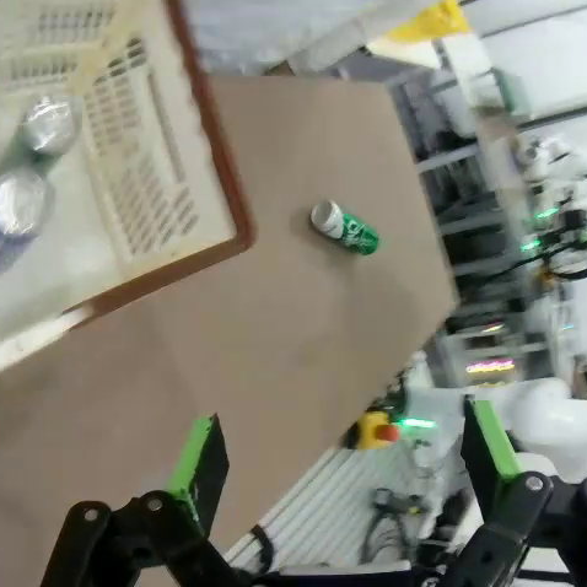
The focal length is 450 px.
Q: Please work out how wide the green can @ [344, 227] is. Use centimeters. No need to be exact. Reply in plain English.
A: The estimated width of the green can @ [344, 227] is 5 centimeters.
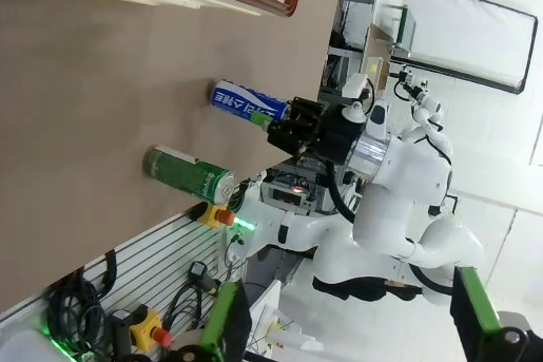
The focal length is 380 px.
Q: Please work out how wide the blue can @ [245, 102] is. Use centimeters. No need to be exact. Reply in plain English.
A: The estimated width of the blue can @ [245, 102] is 5 centimeters.
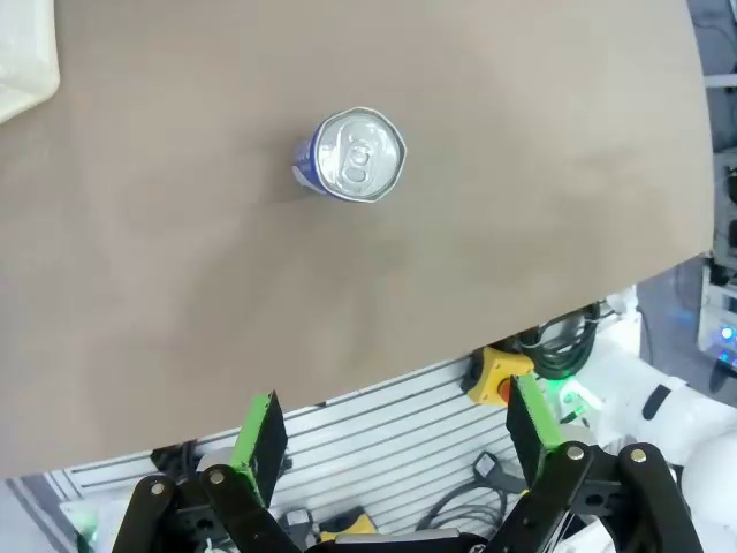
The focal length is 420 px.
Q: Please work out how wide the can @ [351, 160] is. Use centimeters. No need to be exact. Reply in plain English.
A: The estimated width of the can @ [351, 160] is 5 centimeters.
